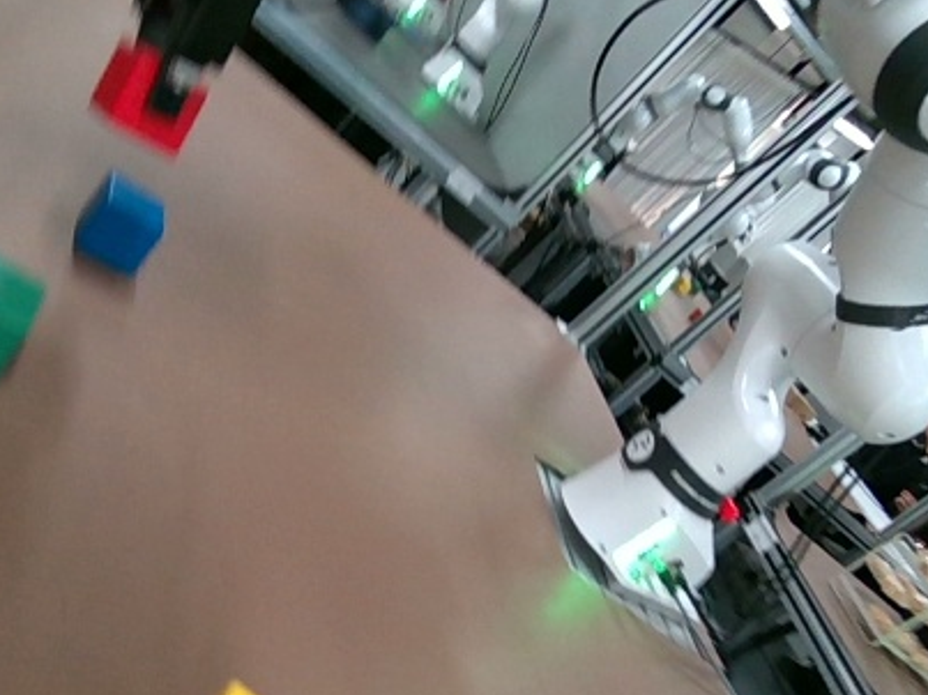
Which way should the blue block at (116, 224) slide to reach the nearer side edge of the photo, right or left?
left
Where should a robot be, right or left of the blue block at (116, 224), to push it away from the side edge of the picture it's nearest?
left
